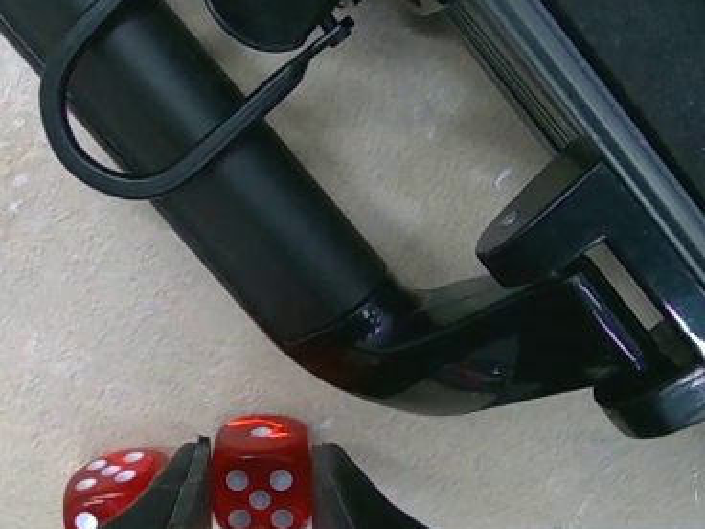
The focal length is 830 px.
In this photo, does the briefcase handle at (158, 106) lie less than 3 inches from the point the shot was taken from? no
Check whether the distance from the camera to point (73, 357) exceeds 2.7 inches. yes
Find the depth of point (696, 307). 4.1 inches
